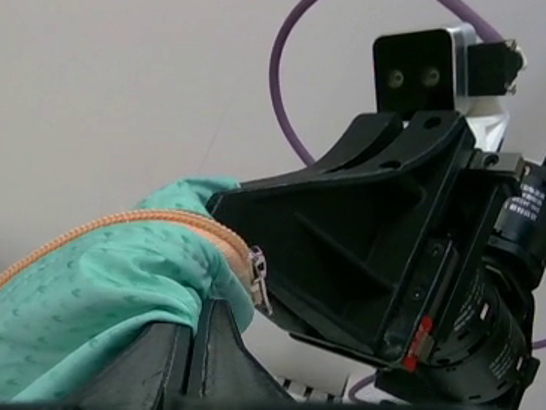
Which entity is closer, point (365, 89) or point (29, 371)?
point (29, 371)

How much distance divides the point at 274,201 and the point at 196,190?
0.024 meters

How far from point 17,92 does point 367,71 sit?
1.549 ft

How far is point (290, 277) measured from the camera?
0.190 metres

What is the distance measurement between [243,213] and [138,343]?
76 mm

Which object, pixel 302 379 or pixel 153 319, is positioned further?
pixel 302 379

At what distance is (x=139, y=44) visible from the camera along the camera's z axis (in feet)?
2.412

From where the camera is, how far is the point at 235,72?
2.343 ft

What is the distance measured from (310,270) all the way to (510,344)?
0.146m

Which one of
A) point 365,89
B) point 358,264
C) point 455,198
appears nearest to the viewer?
point 358,264

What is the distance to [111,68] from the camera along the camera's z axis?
75.2 cm

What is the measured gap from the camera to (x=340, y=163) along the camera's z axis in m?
0.235

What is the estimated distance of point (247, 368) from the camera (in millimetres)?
94

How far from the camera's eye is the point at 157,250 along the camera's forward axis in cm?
13.9

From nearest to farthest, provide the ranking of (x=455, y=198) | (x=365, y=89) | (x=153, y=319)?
(x=153, y=319), (x=455, y=198), (x=365, y=89)

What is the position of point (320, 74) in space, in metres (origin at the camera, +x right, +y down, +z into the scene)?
(0.053, -0.149, 0.690)

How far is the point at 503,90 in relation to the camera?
0.887 ft

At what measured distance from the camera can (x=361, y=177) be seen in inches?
8.14

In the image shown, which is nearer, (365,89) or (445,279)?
(445,279)

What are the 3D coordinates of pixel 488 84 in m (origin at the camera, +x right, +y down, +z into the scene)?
(0.094, -0.052, 0.269)

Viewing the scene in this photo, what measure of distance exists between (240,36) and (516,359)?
20.22 inches

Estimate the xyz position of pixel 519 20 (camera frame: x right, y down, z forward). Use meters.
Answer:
(0.251, -0.188, 0.634)

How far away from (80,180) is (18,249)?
16.2 centimetres
